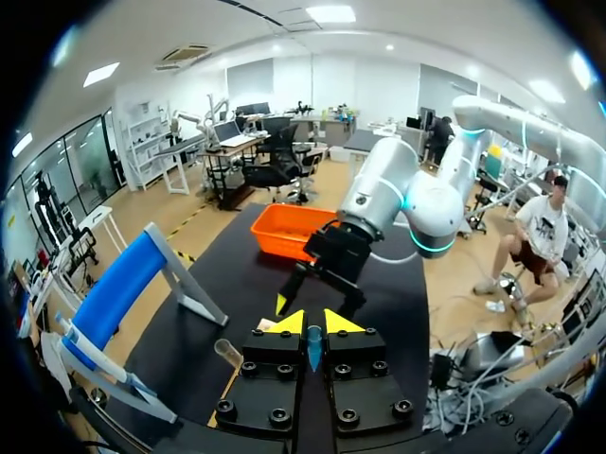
Query: Give me the depth of the spot at column 209, row 316.
Result: Approx. 0.41 m.
Query: Depth comparison between the spot at column 200, row 96 and the spot at column 311, row 168: which is farther?
Result: The spot at column 200, row 96.
Query: Depth of the spot at column 440, row 237 from the viewer?
Result: Approx. 0.29 m.
Query: Given the spot at column 355, row 109 and the spot at column 314, row 119, return the one closer to the camera.
Result: The spot at column 314, row 119.
Query: camera to the spot at column 155, row 172 distance pls
Result: Approx. 3.22 m.
